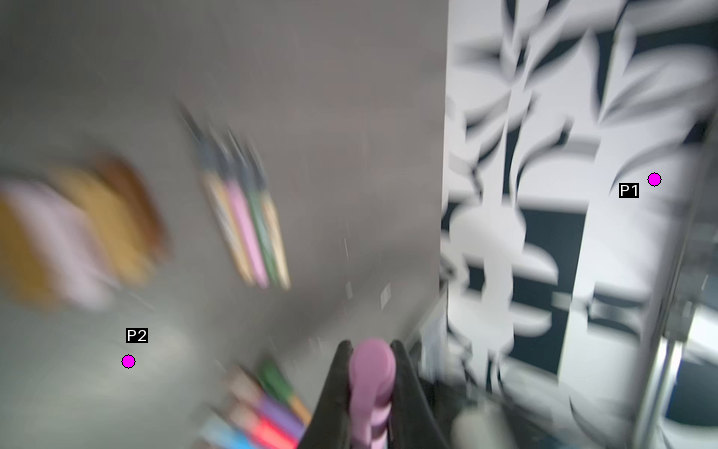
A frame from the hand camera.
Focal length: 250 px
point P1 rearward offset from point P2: 31 centimeters
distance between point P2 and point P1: 77 centimeters
